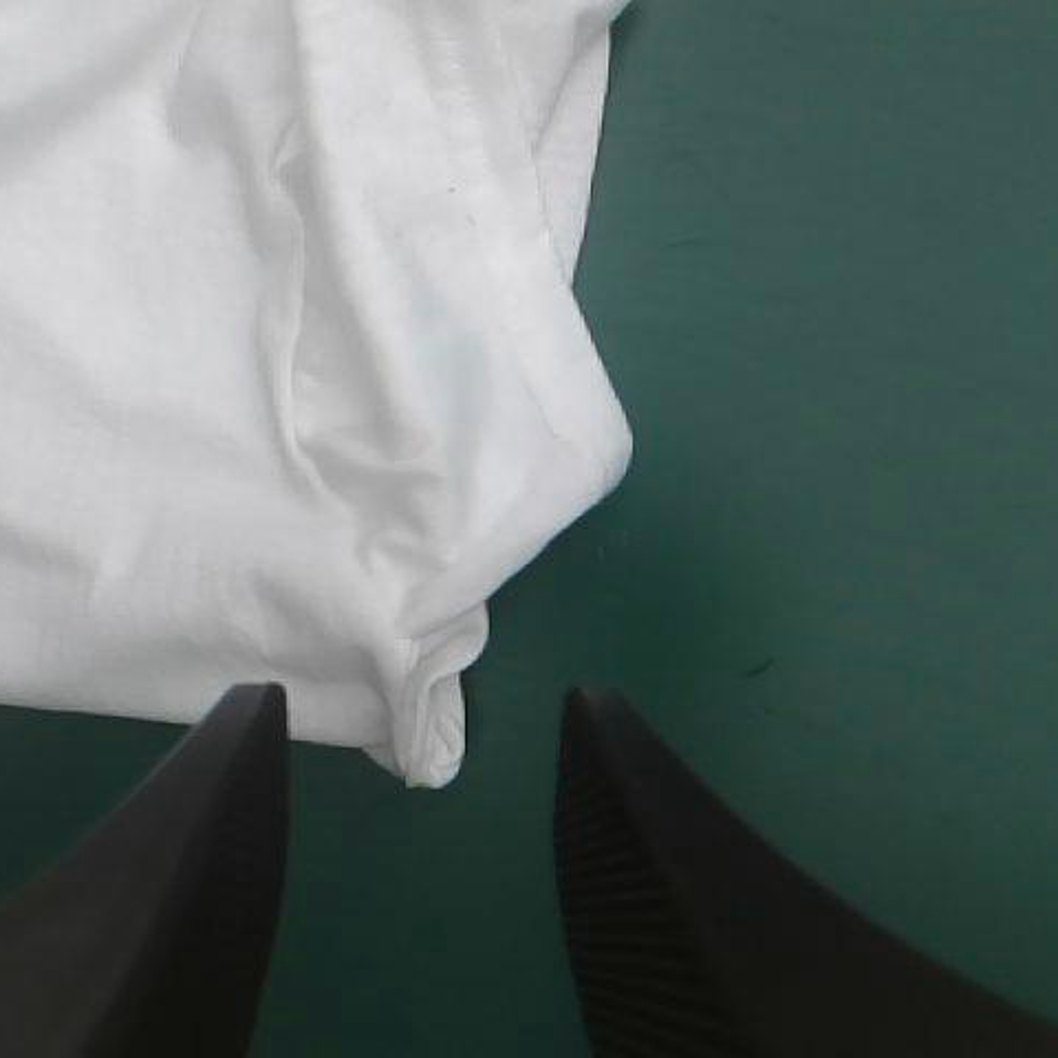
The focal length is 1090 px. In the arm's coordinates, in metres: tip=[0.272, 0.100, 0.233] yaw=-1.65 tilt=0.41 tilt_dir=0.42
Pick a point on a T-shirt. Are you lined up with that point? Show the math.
T-shirt: pixel (435, 662)
Going straight down, the gripper lands at: (537, 605)
Gap right in the picture ~ -0.021 m
Gap up in the picture ~ -0.011 m
Picture right, in the arm's axes = (cos(yaw), sin(yaw)) = (cos(-1.65), sin(-1.65)) = (-0.079, -0.997)
Picture up, in the arm's axes = (-sin(yaw), cos(yaw)) = (0.997, -0.079)
Move = gap right * picture right + gap up * picture up = -0.021 * (-0.079, -0.997) + (-0.011) * (0.997, -0.079) = (-0.009, 0.022) m
New position = tip + move = (0.272, 0.100) + (-0.009, 0.022) = (0.263, 0.122) m
Length of the move = sqrt((-0.009)**2 + 0.022**2) = 0.024 m
Lined up (within 0.02 m)? 0.024 >= 0.02, so no
